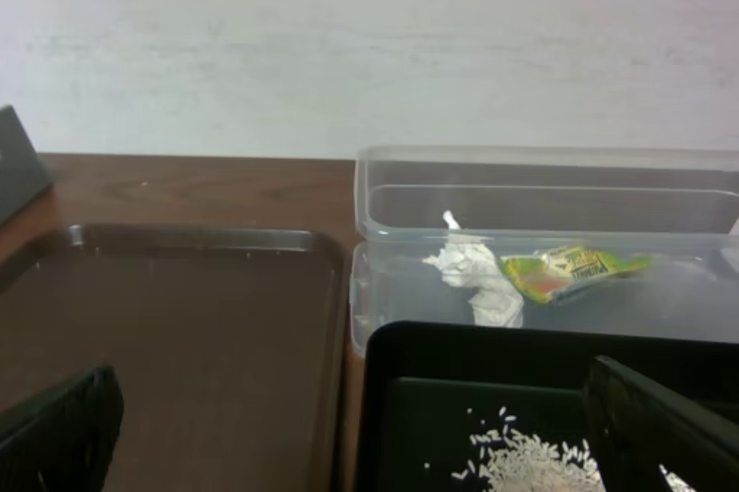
(1) Tell me the sideways distance I'd have to cover to line up with the black tray @ x=448, y=370. Report lengths in mm. No need to be exact. Use signs: + is right.
Solution: 68
(2) How far ahead of your fingertips is the black tray @ x=448, y=370, counting only the way the gripper faces? Report lengths in mm. No need to be exact.
Solution: 167
(3) Forward distance along the gripper's pointing direction, fingertips to the white tissue? Report lengths in mm. No need to be exact.
Solution: 178
(4) Does the white tissue appear on the left or right relative to the tool tip?
Solution: right
